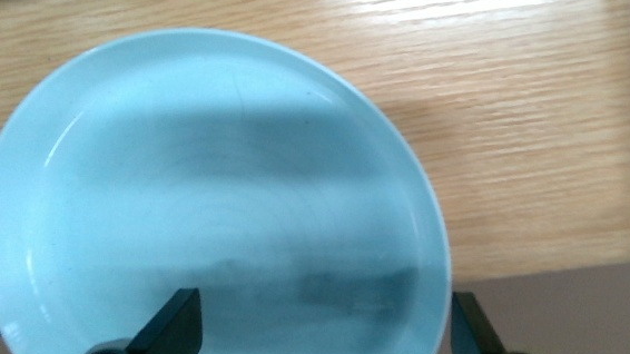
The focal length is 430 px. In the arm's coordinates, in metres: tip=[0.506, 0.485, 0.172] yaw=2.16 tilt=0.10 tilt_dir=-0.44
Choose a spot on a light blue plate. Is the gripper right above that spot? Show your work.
Light blue plate: pixel (223, 212)
Where the gripper would land: (334, 287)
Error right in the image ≈ -0.044 m
Error up in the image ≈ 0.031 m
Image right, in the arm's axes = (cos(yaw), sin(yaw)) = (cos(2.16), sin(2.16)) = (-0.556, 0.831)
Image up, in the arm's axes = (-sin(yaw), cos(yaw)) = (-0.831, -0.556)
Move = error right * image right + error up * image up = -0.044 * (-0.556, 0.831) + 0.031 * (-0.831, -0.556) = (-0.001, -0.054) m
Target = tip + move = (0.506, 0.485) + (-0.001, -0.054) = (0.505, 0.431) m
Length of the move = sqrt((-0.001)^2 + (-0.054)^2) = 0.054 m
Lined up (within 0.02 m)? 0.054 >= 0.02, so no
